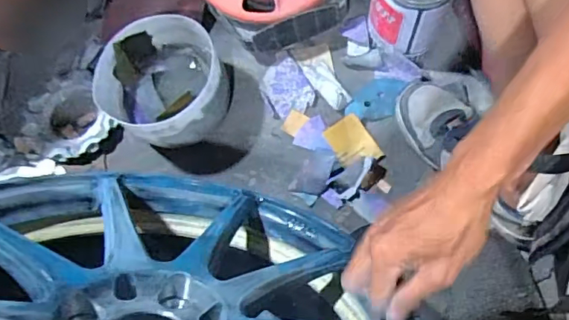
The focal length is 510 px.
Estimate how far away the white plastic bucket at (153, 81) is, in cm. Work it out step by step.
Endpoints: (92, 83), (231, 83)
Physical size ≈ 18.9 cm
Apparent size = 231 − 92 = 139 px
Distance from the camera = focal length × physical size ÷ apparent size = 510 × 18.9 ÷ 139 = 69.3 cm
